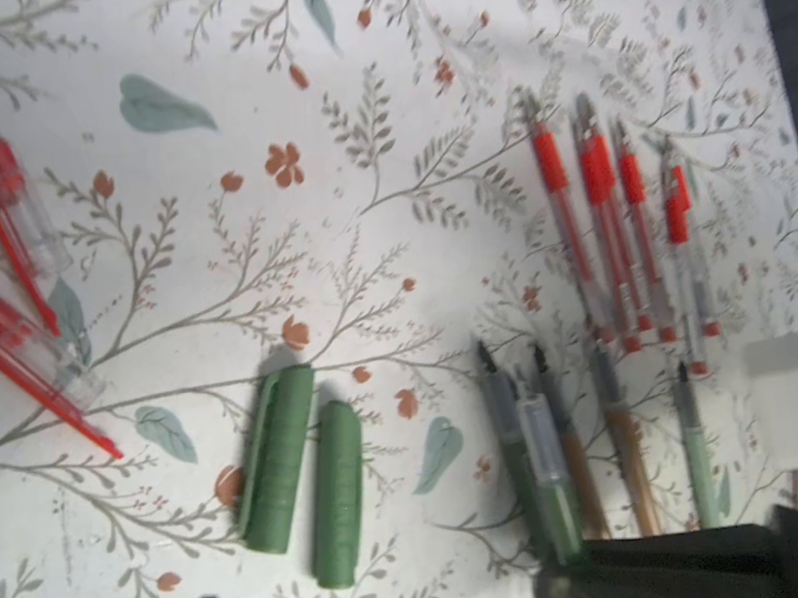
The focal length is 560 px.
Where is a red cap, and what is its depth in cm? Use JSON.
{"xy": [555, 176], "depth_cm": 30.6}
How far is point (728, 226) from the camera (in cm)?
44.4
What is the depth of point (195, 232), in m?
0.19
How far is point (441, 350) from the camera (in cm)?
24.5
